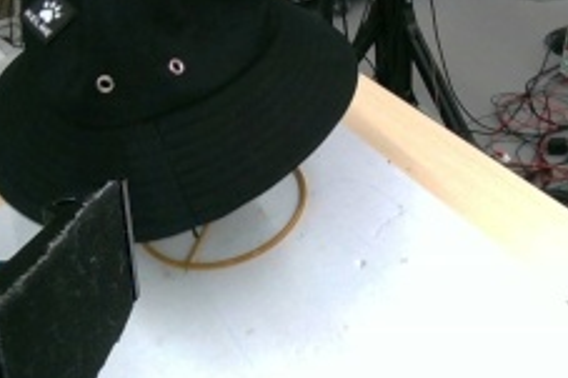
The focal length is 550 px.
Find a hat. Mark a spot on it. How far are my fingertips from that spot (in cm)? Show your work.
Where the fingertips would meet: at (343, 216), depth ~ 11.2 cm
Hat: at (158, 73), depth ~ 29.3 cm
Ahead = object depth - fingertip depth = 29.3 - 11.2 = 18.1 cm
Right of the fingertips ~ -8.5 cm
Down from the fingertips ~ -6.6 cm
Total distance = sqrt(ahead**2 + right**2 + down**2) = sqrt(18.1**2 + (-8.5)**2 + (-6.6)**2) = 21.1 cm
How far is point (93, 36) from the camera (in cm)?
27.9
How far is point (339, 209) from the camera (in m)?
0.476
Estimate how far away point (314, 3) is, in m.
2.142
